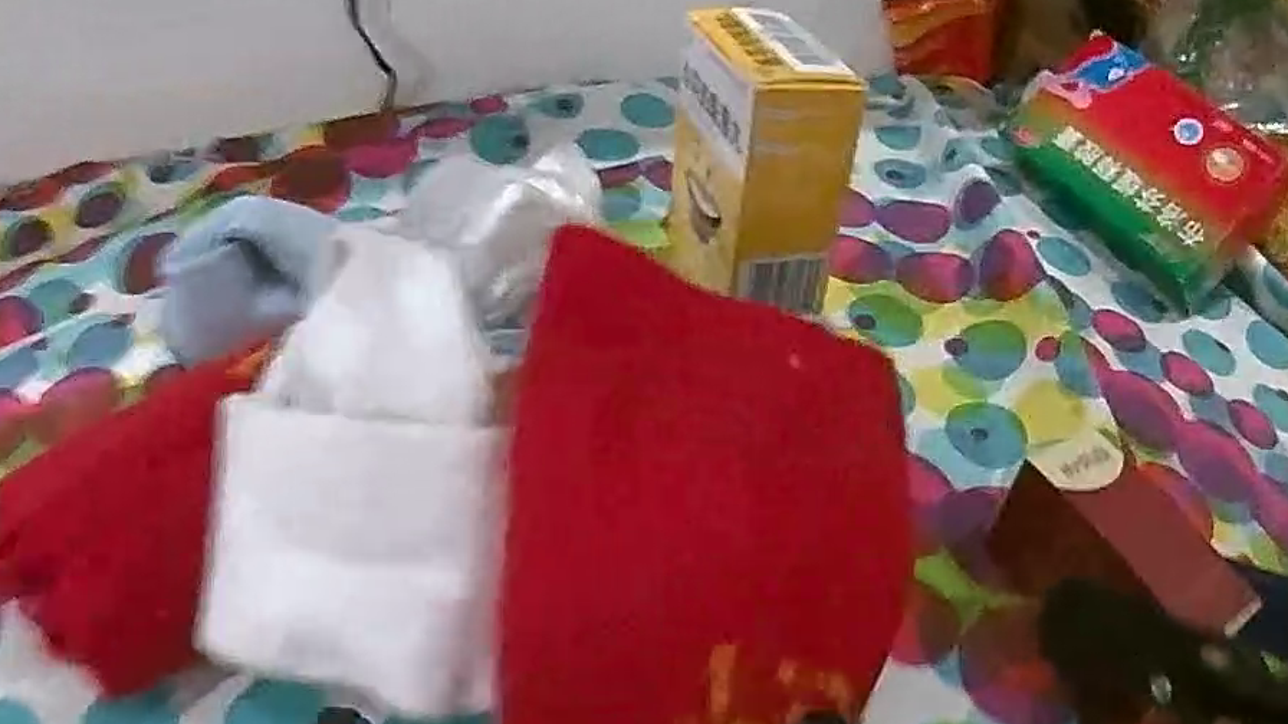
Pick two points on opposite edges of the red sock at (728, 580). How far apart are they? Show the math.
Actual span ≈ 6.4 cm
Opposite edges: (504, 564), (905, 593)
Span in the image = √((905 - 504)² + (593 - 564)²) = 402 px
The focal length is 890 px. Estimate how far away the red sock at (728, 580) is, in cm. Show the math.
Distance = focal length × actual span / span in the image = 890 × 6.4 / 402 = 14.2 cm
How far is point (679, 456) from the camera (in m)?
0.134
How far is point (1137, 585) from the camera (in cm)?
15.7
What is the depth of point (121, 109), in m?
0.300
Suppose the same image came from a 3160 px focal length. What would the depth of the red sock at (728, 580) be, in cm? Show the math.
Distance = focal length × actual span / span in the image = 3160 × 6.4 / 402 = 50.3 cm
